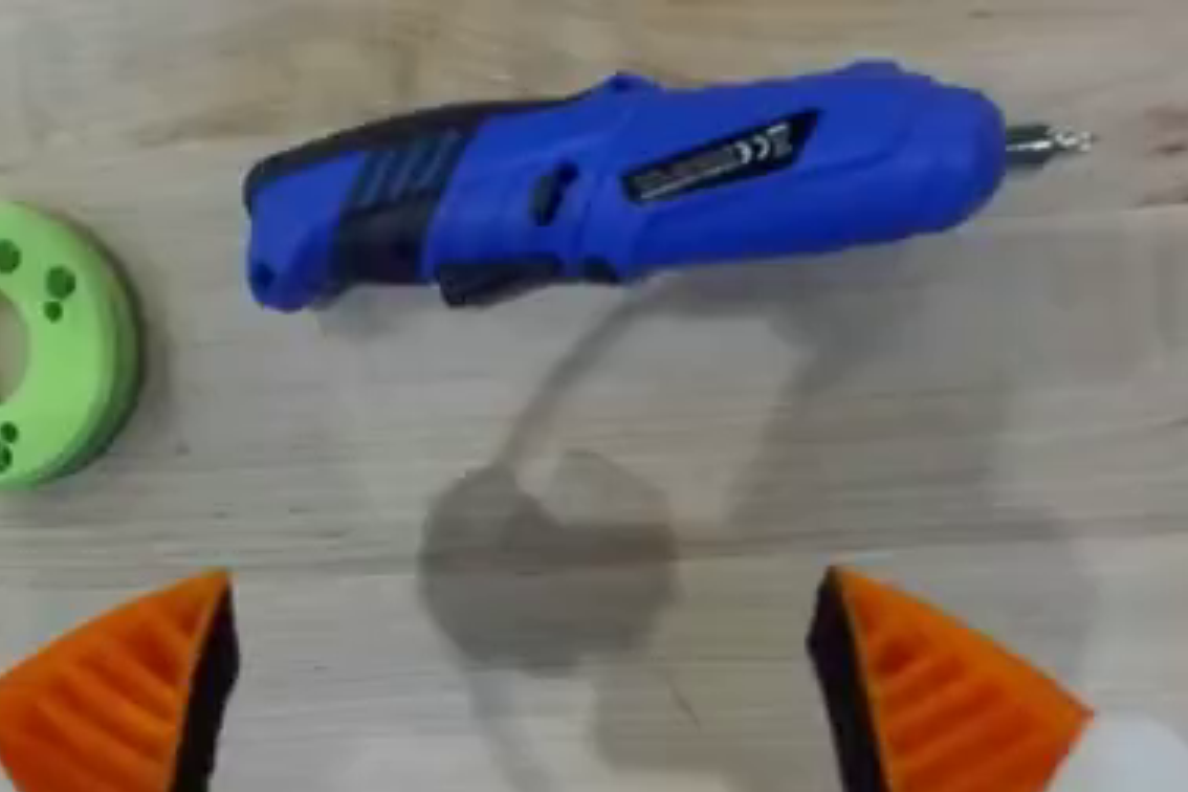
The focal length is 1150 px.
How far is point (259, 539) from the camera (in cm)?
36.5
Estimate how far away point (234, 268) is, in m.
0.356
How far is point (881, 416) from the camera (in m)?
0.334
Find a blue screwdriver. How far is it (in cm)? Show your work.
Position in the image: (620, 183)
Endpoints: (251, 234), (1003, 121)
Span in pixels = sqrt((1003 - 251)^2 + (234 - 121)^2) = 760 px
Physical span ≈ 19.5 cm
Depth = focal length * physical span / span in pixels = 1150 * 19.5 / 760 = 29.5 cm
